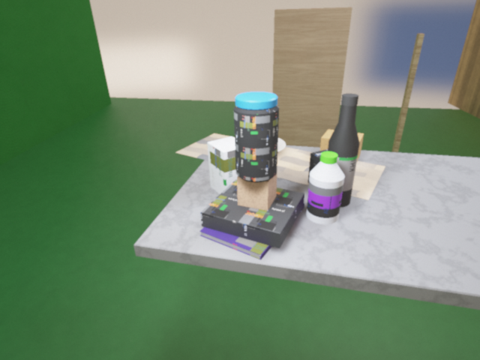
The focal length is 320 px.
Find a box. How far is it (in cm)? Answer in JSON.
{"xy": [256, 193], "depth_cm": 58.0}
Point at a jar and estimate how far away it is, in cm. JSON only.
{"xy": [256, 136], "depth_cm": 51.2}
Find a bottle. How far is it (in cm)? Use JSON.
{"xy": [346, 144], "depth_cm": 61.0}
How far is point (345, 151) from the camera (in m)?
0.615
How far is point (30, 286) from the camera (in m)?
1.743
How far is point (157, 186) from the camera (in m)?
2.744
